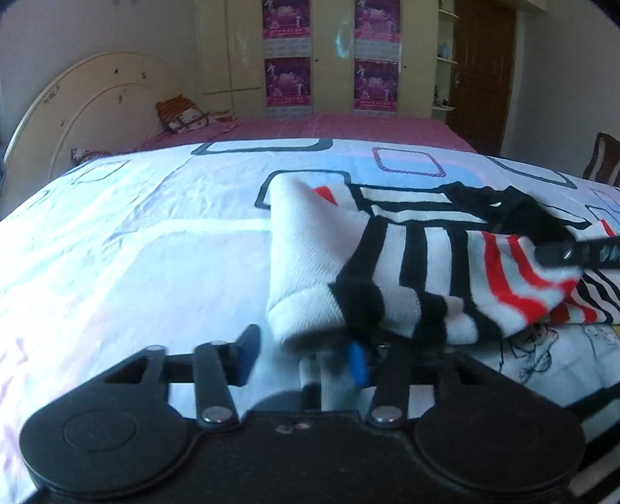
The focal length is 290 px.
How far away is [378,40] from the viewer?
178.5 cm

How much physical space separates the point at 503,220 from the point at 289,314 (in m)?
0.27

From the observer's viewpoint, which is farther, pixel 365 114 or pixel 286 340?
pixel 365 114

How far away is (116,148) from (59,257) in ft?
4.11

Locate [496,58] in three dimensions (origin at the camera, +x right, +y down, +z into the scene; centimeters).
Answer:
(203.7, -212.7, 191.7)

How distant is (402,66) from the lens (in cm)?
191.1

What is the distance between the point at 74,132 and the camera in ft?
2.68

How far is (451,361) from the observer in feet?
0.27

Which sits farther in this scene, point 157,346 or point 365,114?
point 365,114

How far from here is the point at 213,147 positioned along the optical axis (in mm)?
464

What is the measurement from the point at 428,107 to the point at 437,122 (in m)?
0.60

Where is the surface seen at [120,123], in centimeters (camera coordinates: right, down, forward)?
(-92.7, -69.6, 111.4)

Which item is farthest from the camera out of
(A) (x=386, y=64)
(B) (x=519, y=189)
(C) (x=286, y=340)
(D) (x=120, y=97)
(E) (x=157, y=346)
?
(A) (x=386, y=64)

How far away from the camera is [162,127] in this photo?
1.51m

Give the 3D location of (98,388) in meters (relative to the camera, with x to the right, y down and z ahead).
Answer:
(-0.056, 0.035, 0.058)

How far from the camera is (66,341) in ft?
0.49

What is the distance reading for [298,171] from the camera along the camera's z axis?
1.196 feet

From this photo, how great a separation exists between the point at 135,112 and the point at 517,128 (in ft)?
11.60

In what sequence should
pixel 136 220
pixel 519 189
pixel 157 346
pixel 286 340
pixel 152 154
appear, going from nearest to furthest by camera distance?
pixel 286 340 → pixel 157 346 → pixel 136 220 → pixel 519 189 → pixel 152 154

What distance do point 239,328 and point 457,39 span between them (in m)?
3.22

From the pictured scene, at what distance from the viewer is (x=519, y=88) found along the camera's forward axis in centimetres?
203.2

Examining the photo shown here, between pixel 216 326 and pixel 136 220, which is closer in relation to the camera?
pixel 216 326

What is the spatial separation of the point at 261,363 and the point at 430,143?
4.719 ft
